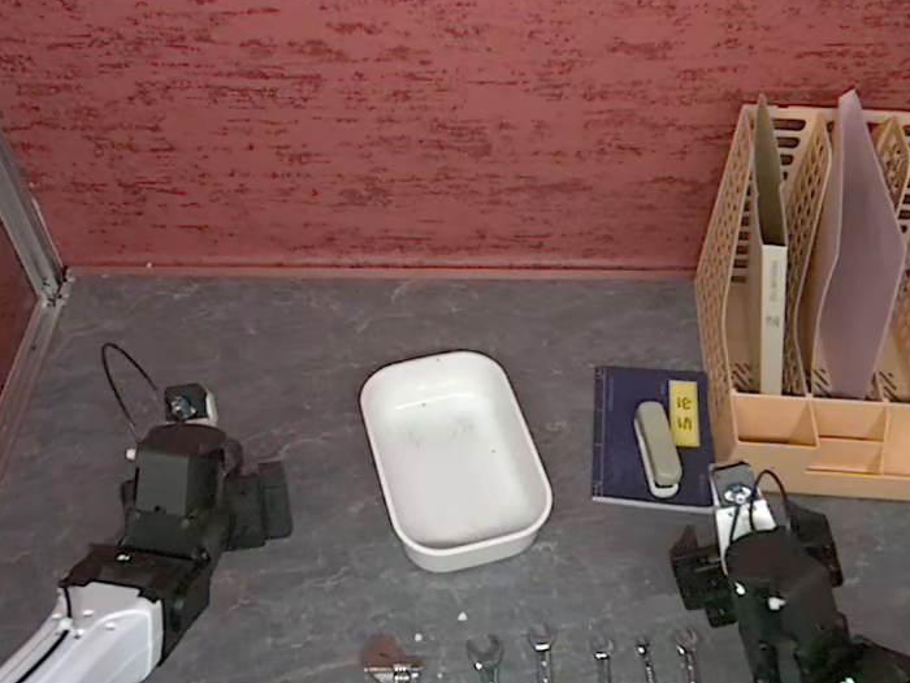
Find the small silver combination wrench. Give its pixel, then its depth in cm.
(605, 682), 89.6 cm
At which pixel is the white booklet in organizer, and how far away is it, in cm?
(776, 258), 85.6 cm
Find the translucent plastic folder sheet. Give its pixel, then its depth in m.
(861, 288), 1.012 m
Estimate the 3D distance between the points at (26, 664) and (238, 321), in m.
0.693
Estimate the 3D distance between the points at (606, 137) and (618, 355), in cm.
26.3
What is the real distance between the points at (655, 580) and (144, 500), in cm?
52.8
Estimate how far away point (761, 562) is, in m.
0.672
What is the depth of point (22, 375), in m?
1.189
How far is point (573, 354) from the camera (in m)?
1.150
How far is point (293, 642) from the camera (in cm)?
91.7
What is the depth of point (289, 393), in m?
1.122
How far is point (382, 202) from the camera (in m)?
1.182
